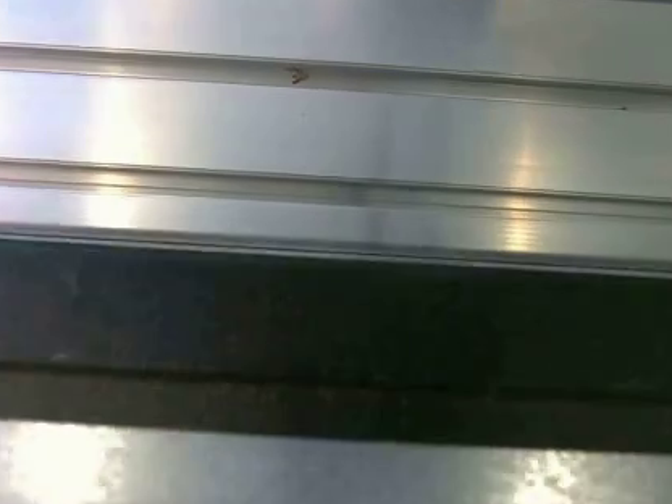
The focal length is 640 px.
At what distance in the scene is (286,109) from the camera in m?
0.223

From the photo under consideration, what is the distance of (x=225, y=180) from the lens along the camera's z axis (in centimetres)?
22.1

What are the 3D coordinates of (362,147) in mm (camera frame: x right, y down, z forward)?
(9, -36, 225)

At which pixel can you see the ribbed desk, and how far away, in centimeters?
[293, 109], 22.3 centimeters

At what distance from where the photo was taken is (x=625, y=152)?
23.1 cm

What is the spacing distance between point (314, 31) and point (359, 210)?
64 millimetres

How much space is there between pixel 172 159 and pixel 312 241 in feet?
0.184

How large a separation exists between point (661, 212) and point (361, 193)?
0.106 metres

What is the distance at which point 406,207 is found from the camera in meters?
0.226

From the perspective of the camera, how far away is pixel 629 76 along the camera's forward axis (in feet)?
0.759

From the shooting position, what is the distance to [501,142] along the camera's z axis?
0.229m

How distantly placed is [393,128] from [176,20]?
8.4 cm

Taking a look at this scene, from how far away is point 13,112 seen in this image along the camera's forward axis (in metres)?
0.213

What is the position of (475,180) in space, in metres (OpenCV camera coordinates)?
(0.048, -0.025, 0.227)

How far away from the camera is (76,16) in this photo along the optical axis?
215 mm
